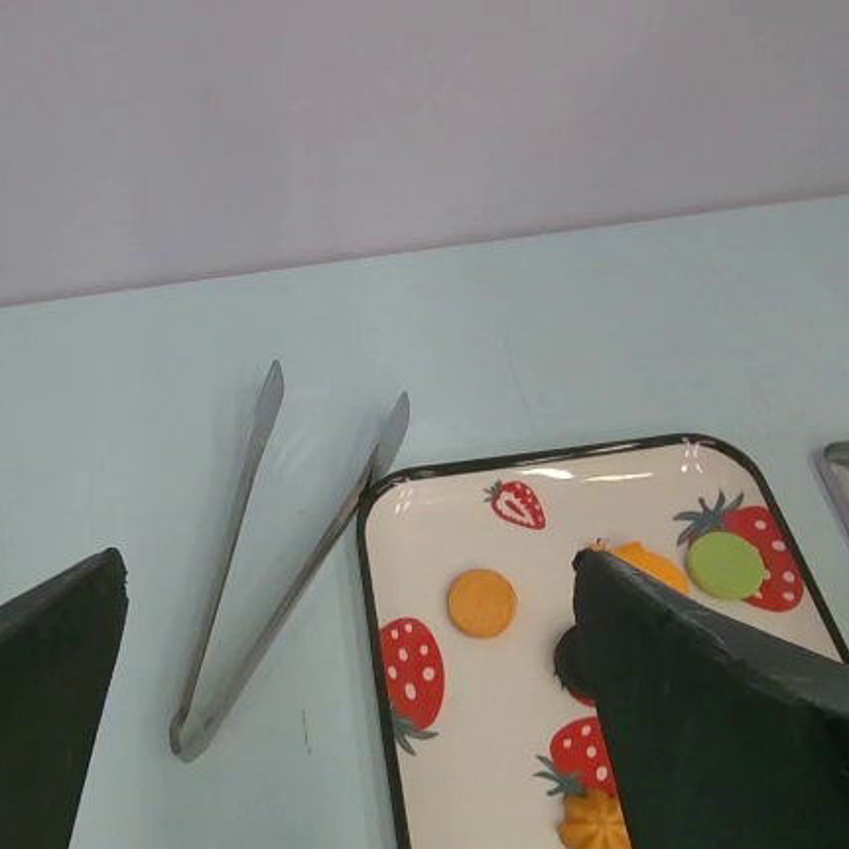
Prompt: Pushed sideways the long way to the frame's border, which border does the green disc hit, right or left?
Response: left

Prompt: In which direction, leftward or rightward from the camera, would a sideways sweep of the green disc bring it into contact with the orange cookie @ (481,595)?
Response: leftward

